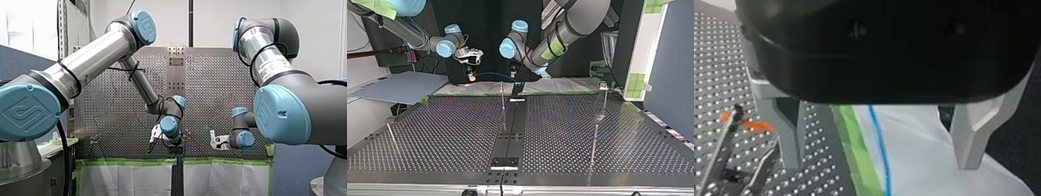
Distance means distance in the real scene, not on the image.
The estimated distance from point (733,84) to point (905,118) is 13.4 inches.
The depth at point (905,118) is 32.1 inches.
For point (777,189) versus point (733,84), the deeper object is point (733,84).
The camera is separated from point (869,195) by 20.3 inches.
